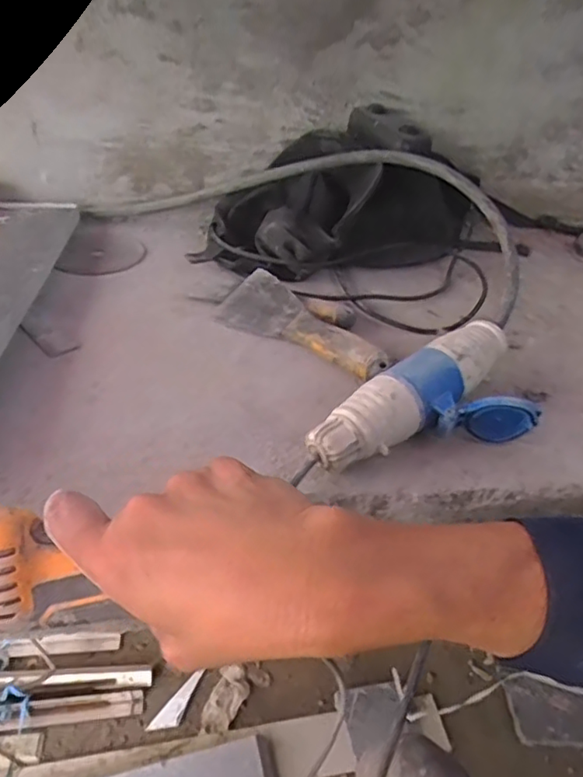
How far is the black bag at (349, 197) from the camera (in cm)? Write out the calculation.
Opposite edges: (187, 255), (464, 217)
Real size ≈ 30.4 cm
Apparent size = sqrt((464 - 187)^2 + (255 - 217)^2) = 280 px
Focal length ≈ 580 px
Distance from the camera = focal length * real size / apparent size = 580 * 30.4 / 280 = 63.0 cm
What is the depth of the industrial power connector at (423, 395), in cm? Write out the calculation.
Opposite edges: (305, 439), (506, 348)
Real size ≈ 15.6 cm
Apparent size = sqrt((506 - 305)^2 + (439 - 348)^2) = 221 px
Distance from the camera = focal length * real size / apparent size = 580 * 15.6 / 221 = 40.9 cm
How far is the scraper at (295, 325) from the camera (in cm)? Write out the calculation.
Opposite edges: (226, 297), (391, 363)
Real size ≈ 15.9 cm
Apparent size = sqrt((391 - 226)^2 + (363 - 297)^2) = 178 px
Distance from the camera = focal length * real size / apparent size = 580 * 15.9 / 178 = 51.8 cm
